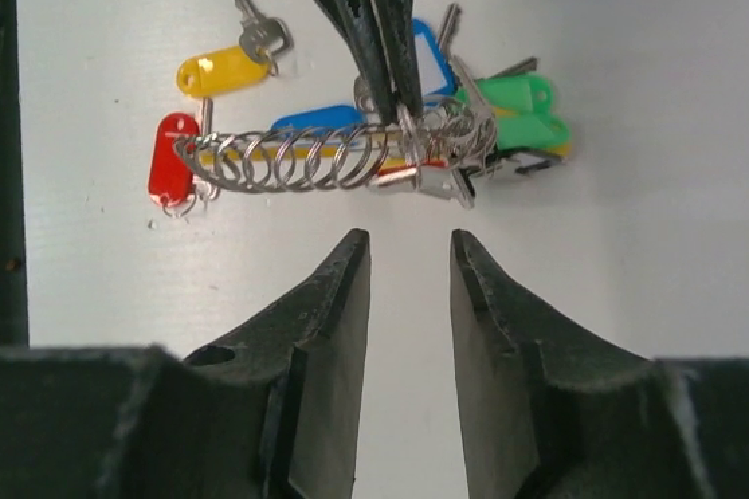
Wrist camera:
- Going 23 centimeters along the direction the fingers point: short of the red-tagged key seen at (171, 177) still? (yes/no)
- No
- Going 27 centimeters along the direction the fingers point: short of the yellow-tagged key seen at (223, 70) still? (yes/no)
- No
- how much do we shift the wrist sideways to center the fingers on the yellow-tagged key seen at (223, 70)
Give it in cm. A rough figure will do.
- Left: 10 centimeters
- Lateral offset, tool tip to the red-tagged key seen at (171, 177)? Give it in cm. A rough figure will do.
- Left: 12 centimeters
